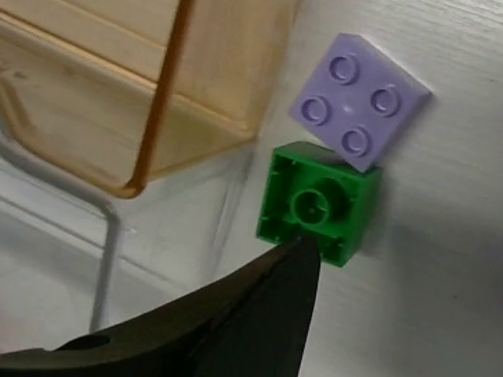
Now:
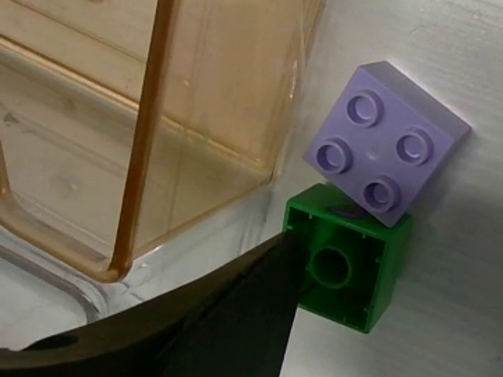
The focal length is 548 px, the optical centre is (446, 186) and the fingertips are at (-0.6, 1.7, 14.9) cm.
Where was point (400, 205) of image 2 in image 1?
[371, 152]
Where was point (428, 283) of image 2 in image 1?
[393, 225]
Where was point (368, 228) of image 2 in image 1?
[344, 171]
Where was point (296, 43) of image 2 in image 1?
[283, 17]
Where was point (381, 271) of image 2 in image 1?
[354, 209]
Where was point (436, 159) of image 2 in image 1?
[403, 113]
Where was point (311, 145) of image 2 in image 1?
[293, 105]
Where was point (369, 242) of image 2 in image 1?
[344, 185]
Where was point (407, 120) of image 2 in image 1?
[379, 80]
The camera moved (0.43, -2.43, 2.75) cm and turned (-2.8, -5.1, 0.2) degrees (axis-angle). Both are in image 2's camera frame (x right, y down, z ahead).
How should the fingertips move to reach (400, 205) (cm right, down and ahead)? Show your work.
In image 1: (371, 152)
Lens distortion: small
Without the rotation = (371, 152) rotated by (2.8, 5.1, -0.2) degrees = (420, 126)
Disparity in y = 126 - 205 = -79 px
Pixels from centre = 126 - 186 = -60 px
Depth = (focal length * move down - pixels from centre * move ahead) / disparity = (548 * (-2.43) - (-60) * 2.75) / (-79) = (-1331.64 - (-165)) / (-79) = -1166.64 / (-79) = 14.8 cm
Right of the camera = (x - centre x) * depth / focal length = (400 - 446) * 14.8 / 548 = -1.2 cm
Down from the camera = (y - centre y) * depth / focal length = (205 - 186) * 14.8 / 548 = 0.5 cm
Offset = (right, down, depth) - fingertips = (-1.2, 0.5, 14.8) - (-0.6, 1.7, 14.9) = (-0.6, -1.2, -0.1) cm
Would the fingertips close on that exact spot? maybe
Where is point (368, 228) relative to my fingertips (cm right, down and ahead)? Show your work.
In image 1: (344, 171)
Lens distortion: small
Without the rotation = (344, 171) rotated by (2.8, 5.1, -0.2) degrees = (393, 145)
Disparity in y = 145 - 228 = -83 px
Pixels from centre = 145 - 186 = -41 px
Depth = (focal length * move down - pixels from centre * move ahead) / disparity = (548 * (-2.43) - (-41) * 2.75) / (-83) = (-1331.64 - (-112.75)) / (-83) = -1218.89 / (-83) = 14.7 cm
Right of the camera = (x - centre x) * depth / focal length = (368 - 446) * 14.7 / 548 = -2.1 cm
Down from the camera = (y - centre y) * depth / focal length = (228 - 186) * 14.7 / 548 = 1.1 cm
Offset = (right, down, depth) - fingertips = (-2.1, 1.1, 14.7) - (-0.6, 1.7, 14.9) = (-1.5, -0.6, -0.2) cm
Would the fingertips close on that exact spot? yes
